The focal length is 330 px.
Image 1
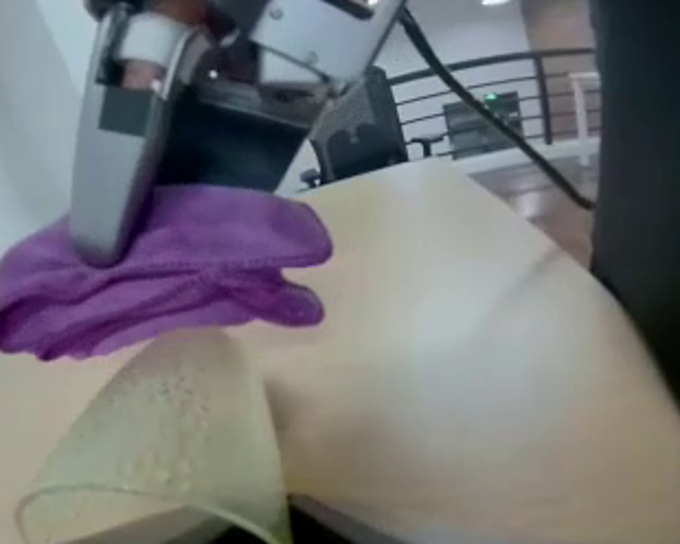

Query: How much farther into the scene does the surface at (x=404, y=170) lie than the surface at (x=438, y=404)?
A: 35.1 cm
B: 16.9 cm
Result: A
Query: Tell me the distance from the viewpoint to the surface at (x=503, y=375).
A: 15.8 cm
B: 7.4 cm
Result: A
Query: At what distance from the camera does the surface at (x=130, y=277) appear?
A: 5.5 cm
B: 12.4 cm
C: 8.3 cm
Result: B
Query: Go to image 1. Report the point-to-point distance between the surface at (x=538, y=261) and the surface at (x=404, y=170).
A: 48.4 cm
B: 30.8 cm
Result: B
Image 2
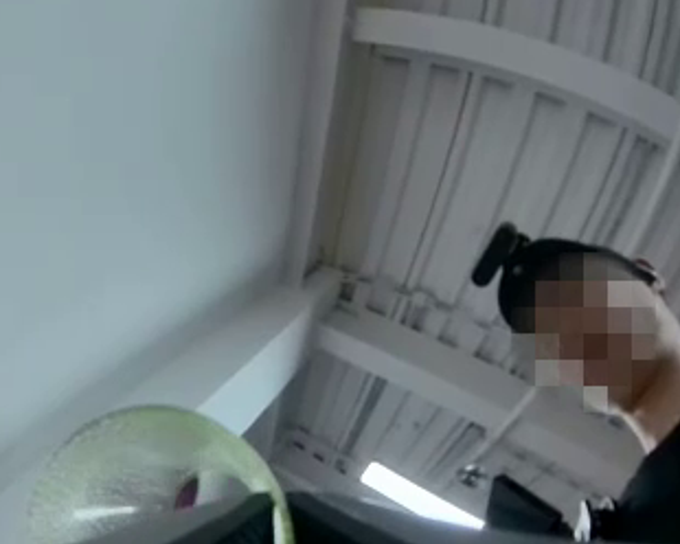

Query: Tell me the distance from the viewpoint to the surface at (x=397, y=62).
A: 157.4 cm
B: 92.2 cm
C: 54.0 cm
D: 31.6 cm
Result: A
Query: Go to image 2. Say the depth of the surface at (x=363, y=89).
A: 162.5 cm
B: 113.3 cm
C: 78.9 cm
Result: A
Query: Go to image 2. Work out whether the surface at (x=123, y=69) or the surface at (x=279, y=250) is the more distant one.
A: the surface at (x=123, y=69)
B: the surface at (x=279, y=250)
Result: B
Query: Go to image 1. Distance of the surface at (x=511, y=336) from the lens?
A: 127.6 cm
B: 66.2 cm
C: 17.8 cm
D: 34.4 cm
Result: C
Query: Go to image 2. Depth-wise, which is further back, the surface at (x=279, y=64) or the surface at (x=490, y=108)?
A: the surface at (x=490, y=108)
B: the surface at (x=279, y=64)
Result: A
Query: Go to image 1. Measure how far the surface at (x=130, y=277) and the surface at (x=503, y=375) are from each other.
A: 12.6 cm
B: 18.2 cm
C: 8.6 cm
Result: B
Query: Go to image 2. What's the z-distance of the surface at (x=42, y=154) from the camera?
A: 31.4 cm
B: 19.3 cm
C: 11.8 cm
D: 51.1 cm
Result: D
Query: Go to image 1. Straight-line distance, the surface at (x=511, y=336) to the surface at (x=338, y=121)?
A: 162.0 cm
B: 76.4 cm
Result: A
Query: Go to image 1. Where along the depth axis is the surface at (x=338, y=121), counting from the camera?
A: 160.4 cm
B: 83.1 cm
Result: A
